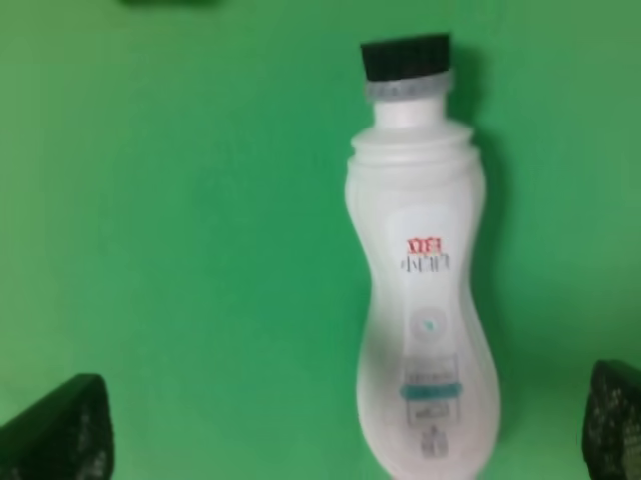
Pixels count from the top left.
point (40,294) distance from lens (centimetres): 21
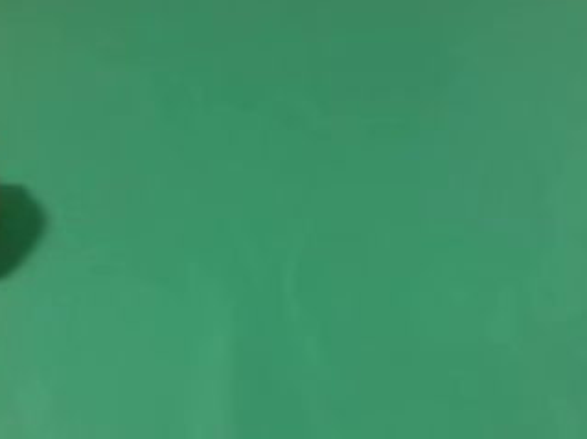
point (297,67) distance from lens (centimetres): 53
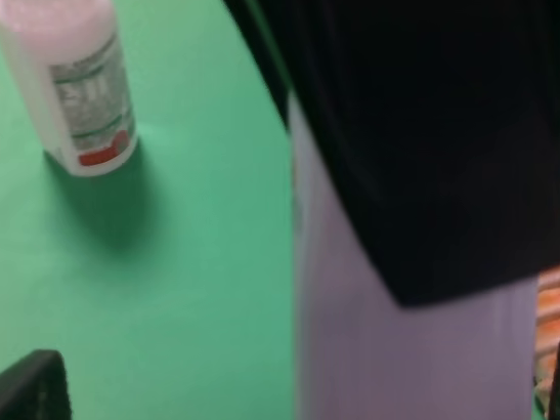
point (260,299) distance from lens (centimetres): 34
